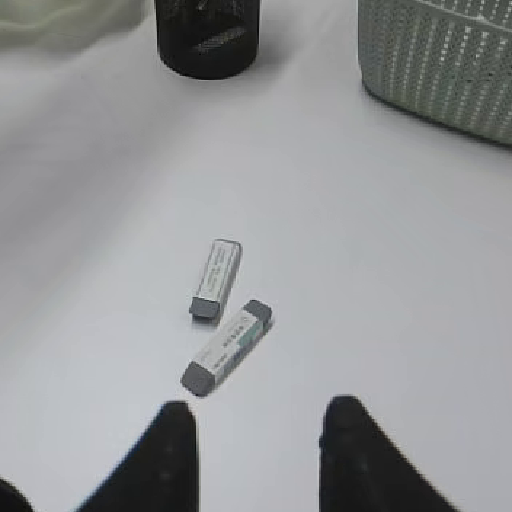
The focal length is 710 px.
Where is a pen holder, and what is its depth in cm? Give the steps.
Pixel: (207, 22)
Edges: (157, 32), (258, 32)
Size in the image = 258 − 157 = 101 px
Actual size ≈ 7.0 cm
Distance from the camera = focal length × actual size ÷ size in the image = 710 × 7.0 ÷ 101 = 49.2 cm
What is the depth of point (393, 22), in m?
0.45
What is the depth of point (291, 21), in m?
0.56
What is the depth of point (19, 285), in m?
0.40
